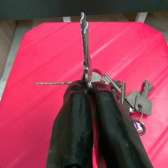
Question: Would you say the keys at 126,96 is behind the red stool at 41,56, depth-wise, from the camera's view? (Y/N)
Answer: N

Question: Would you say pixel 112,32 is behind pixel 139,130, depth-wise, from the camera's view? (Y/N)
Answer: Y

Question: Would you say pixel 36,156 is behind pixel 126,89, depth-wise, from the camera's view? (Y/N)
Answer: N

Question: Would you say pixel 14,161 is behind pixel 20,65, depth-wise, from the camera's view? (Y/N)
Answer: N

